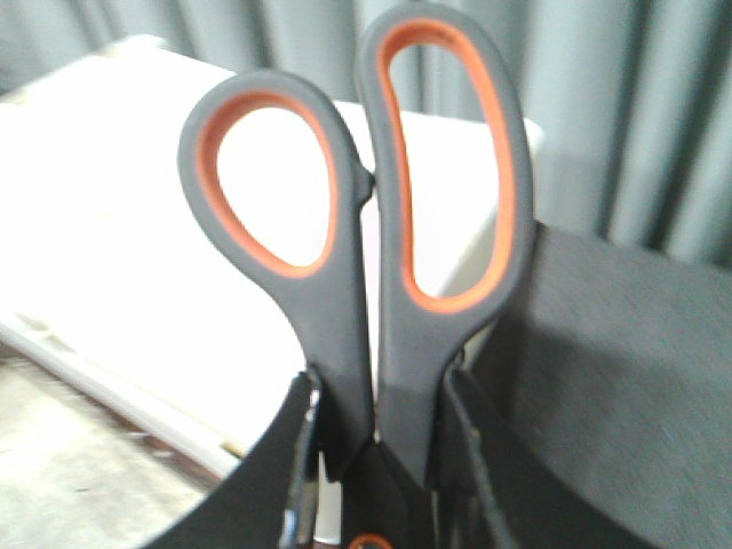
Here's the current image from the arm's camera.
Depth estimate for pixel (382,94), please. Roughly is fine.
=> It's roughly 11 centimetres from the lens.
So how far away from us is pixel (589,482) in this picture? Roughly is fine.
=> It's 40 centimetres away.
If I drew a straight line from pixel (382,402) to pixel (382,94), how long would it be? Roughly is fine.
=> 6 centimetres or so.
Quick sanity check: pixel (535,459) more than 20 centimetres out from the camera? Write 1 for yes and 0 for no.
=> 0
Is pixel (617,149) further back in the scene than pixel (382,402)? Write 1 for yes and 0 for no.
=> 1
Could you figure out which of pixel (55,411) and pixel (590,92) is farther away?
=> Pixel (590,92), by depth.
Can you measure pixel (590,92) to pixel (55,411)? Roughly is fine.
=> Just about 46 centimetres.
